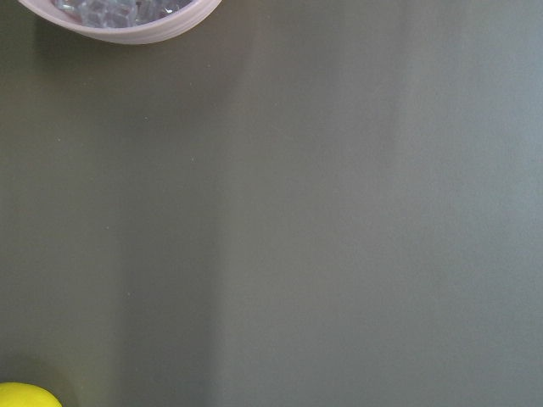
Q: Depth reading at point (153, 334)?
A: 371 millimetres
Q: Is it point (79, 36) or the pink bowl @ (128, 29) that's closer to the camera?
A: the pink bowl @ (128, 29)
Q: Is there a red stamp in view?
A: no
